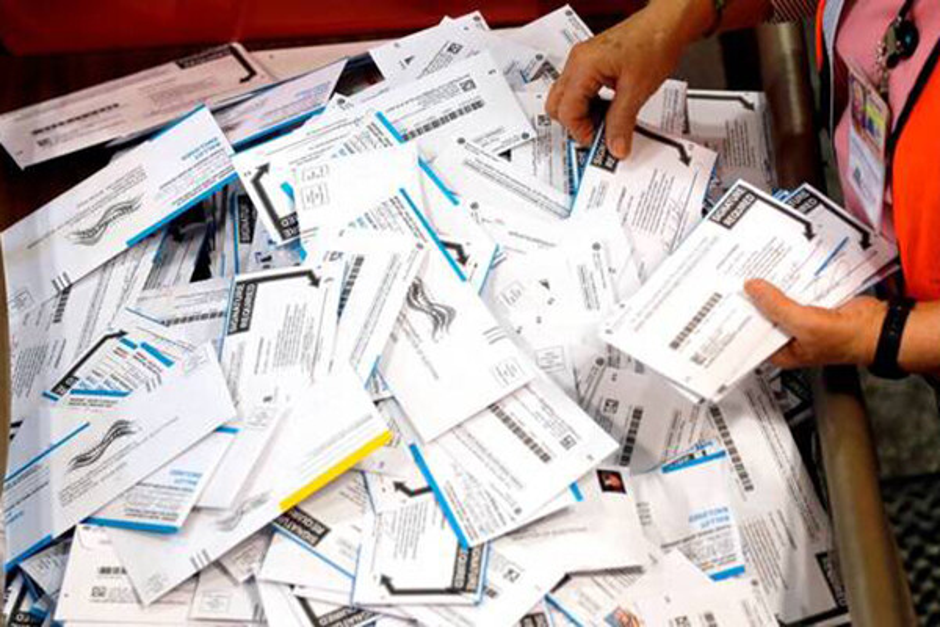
Question: Tell me the distance between the camera and the id badge. Reply in plain English.
Answer: The distance between the lens and the id badge is 123 cm.

Question: Estimate the true distance between the id badge located at (x=868, y=144) and the black wristband located at (x=892, y=340). Reply in plain English.
Answer: From the id badge located at (x=868, y=144) to the black wristband located at (x=892, y=340) it is 15 cm.

Question: Need depth of the spot at (x=895, y=141) from the camera. Reply in plain English.
Answer: The photo places the spot at (x=895, y=141) at a depth of 119 cm.

